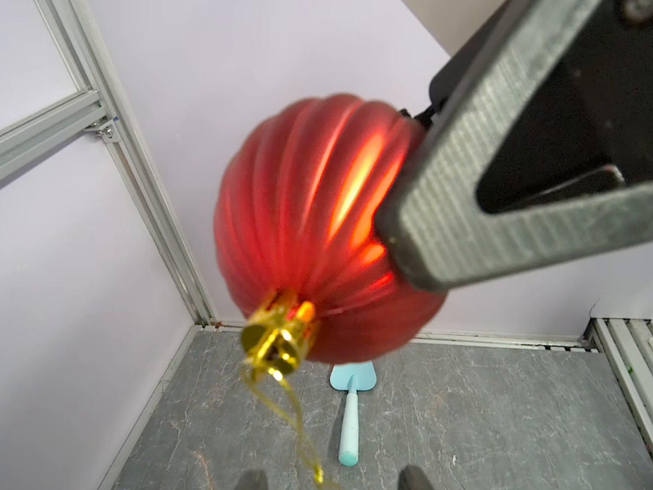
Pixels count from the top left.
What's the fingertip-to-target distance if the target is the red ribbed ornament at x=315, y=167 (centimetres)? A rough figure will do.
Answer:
8
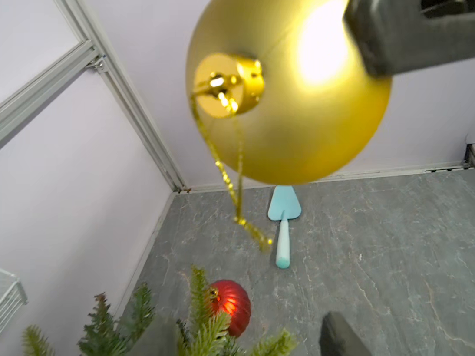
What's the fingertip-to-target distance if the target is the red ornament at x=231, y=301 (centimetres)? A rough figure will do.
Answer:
22
